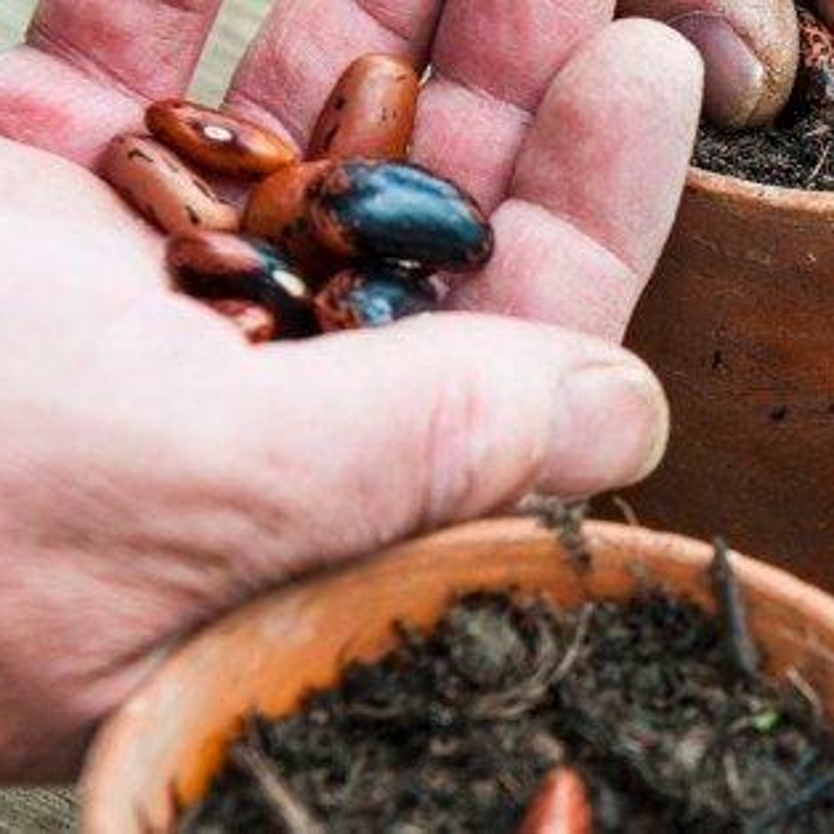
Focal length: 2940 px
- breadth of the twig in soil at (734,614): 0.3 cm.
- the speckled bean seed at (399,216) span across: 1.2 cm.
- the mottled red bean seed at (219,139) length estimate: 2.0 cm.
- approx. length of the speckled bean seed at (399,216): 2.3 cm.
